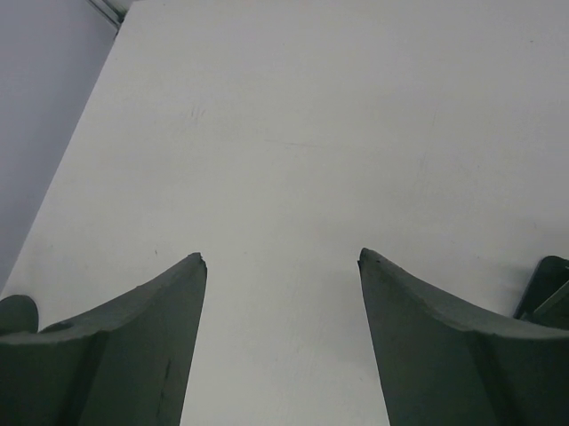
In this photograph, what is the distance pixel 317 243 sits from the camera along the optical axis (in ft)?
1.198

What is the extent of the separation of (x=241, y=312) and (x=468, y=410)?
329 mm

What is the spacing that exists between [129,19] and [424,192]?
64.0cm

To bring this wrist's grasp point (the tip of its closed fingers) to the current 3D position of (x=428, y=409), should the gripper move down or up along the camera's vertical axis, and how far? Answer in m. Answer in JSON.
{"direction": "down", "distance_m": 0.027}

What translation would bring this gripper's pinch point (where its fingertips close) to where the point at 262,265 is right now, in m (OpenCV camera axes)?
(-0.024, 0.036, 0.235)

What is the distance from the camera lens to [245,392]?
1.150 ft

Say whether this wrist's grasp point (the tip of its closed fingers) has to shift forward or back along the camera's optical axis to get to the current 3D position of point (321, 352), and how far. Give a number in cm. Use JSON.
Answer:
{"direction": "forward", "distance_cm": 18.3}

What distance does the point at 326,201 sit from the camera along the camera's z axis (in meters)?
0.375

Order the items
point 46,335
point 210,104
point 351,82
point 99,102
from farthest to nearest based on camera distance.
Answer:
point 99,102 > point 210,104 > point 351,82 > point 46,335

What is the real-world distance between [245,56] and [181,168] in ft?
0.603

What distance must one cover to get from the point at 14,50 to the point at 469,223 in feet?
2.427

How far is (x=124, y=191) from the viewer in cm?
51.4

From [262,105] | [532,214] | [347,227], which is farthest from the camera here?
[262,105]

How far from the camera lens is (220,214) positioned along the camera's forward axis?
428 mm

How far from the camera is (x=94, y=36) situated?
2.257ft

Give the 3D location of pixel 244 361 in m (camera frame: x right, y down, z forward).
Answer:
(-0.043, 0.151, 0.361)

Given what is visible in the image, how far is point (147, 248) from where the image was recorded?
0.462 m

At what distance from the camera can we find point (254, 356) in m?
0.358

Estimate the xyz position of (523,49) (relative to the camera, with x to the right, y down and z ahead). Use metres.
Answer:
(0.234, -0.166, 0.338)

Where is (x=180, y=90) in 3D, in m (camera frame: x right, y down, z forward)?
(-0.160, -0.194, 0.528)

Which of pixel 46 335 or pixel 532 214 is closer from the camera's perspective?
pixel 46 335

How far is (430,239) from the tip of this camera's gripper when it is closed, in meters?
0.219

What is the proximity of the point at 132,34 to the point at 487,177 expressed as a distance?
2.096ft

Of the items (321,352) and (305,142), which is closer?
(321,352)

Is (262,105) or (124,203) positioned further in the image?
(124,203)

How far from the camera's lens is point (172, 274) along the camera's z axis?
11.6 centimetres

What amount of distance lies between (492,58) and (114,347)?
0.415 m
